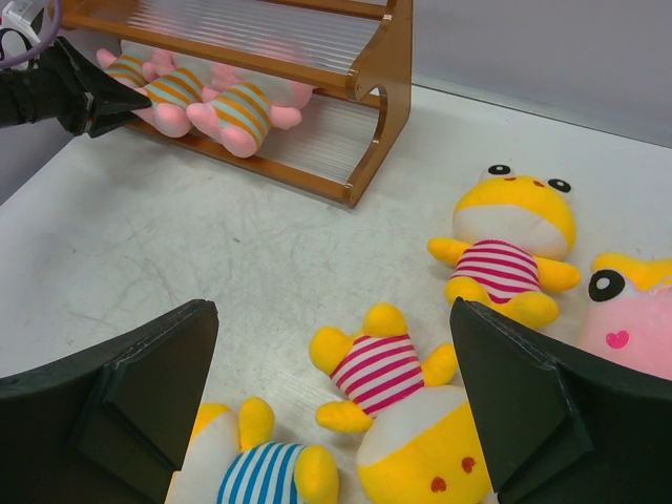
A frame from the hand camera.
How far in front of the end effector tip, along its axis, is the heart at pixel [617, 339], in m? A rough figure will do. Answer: about 0.06 m
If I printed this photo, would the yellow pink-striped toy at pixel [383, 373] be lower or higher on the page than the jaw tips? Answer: lower
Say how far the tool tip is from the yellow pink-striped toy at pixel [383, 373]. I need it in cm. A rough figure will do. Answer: about 23 cm
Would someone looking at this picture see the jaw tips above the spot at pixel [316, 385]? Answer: yes
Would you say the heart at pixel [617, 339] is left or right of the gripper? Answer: right
